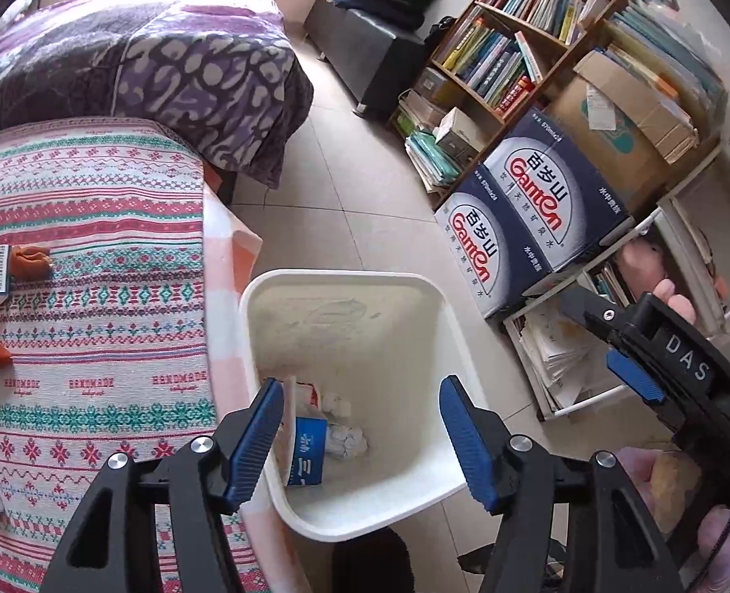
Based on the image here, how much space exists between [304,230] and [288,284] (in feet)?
1.38

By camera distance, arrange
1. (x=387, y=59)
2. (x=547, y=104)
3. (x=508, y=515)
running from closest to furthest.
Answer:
(x=508, y=515) → (x=547, y=104) → (x=387, y=59)

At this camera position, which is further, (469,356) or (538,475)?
(469,356)

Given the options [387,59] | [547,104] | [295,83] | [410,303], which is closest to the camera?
[410,303]

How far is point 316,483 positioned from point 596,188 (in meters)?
0.76

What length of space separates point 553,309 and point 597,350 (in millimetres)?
202

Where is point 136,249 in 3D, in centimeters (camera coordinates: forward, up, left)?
(19.9, 4.0, 18.5)

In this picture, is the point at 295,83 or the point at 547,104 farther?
the point at 547,104

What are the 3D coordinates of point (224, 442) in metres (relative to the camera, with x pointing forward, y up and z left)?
(0.074, -0.041, 0.040)

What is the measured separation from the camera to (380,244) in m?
0.75

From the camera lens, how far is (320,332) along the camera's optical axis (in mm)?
372

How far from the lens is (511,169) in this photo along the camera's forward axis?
680 mm

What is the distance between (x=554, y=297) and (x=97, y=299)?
0.92 m

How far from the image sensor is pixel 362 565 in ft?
1.05

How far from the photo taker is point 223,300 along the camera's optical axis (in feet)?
0.73

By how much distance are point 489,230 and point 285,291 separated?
2.101ft

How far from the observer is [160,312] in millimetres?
192

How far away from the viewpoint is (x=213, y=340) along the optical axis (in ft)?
0.67

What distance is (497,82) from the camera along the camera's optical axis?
2.322ft

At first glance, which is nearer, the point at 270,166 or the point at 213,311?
the point at 213,311

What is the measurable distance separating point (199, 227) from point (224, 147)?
0.22m

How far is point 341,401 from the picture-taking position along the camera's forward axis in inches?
18.26

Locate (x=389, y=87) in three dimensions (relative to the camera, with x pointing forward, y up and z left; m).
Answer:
(0.969, 0.788, -0.093)
